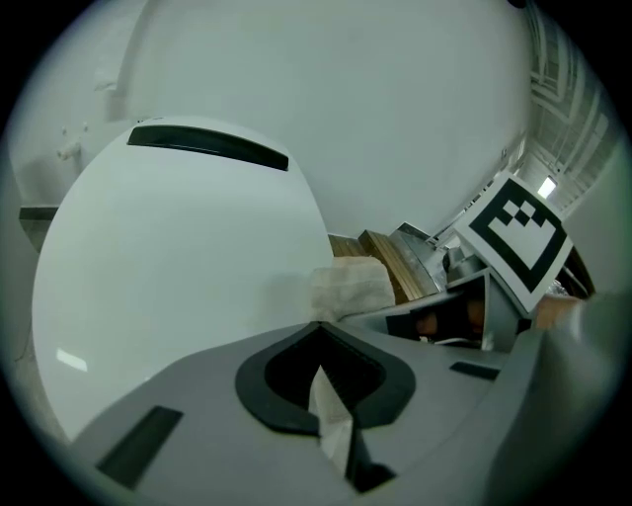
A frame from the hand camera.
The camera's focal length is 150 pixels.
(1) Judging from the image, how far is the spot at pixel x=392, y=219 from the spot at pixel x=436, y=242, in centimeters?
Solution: Around 127.9 cm.
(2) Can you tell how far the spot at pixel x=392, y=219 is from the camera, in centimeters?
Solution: 106.4 cm or so.
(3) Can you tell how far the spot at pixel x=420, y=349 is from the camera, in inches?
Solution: Around 2.3 in.
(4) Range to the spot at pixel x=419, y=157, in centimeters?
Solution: 65.2 cm.
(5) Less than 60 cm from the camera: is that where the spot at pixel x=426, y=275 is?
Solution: no
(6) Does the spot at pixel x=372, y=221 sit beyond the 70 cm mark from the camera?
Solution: yes
